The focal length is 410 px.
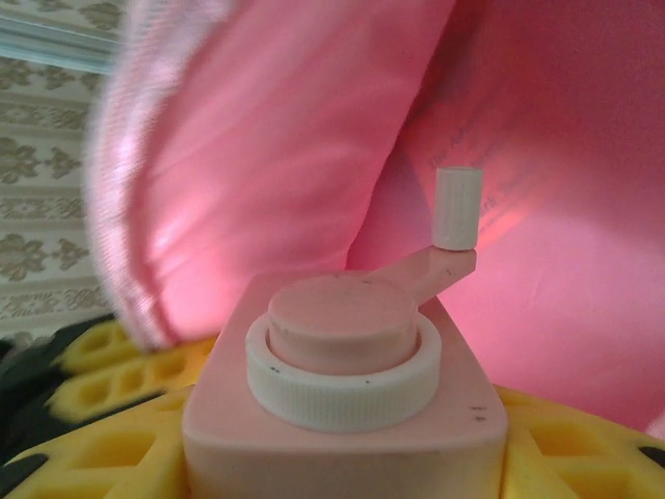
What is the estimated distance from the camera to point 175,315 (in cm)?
13.2

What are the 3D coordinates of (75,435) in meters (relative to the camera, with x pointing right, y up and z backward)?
(-0.043, -0.031, -0.067)

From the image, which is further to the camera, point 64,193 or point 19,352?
point 64,193

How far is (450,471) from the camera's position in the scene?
58 mm

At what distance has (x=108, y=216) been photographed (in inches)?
4.08

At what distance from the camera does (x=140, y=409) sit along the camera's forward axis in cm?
7.8

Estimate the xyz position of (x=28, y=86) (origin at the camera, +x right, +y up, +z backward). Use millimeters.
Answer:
(-462, 244, -604)

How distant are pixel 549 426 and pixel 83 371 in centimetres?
14.8

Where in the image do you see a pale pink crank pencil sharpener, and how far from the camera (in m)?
[348,395], 0.058 m

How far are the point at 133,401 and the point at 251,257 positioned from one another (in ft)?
0.191

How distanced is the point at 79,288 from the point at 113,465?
0.661m

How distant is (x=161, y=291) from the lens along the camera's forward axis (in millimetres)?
123

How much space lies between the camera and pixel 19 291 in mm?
575

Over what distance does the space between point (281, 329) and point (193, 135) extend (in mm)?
63

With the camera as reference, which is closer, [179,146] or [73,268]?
[179,146]

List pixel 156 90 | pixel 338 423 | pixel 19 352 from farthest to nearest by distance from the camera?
pixel 19 352, pixel 156 90, pixel 338 423

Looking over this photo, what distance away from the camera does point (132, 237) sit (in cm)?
10.9

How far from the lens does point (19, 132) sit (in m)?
0.592
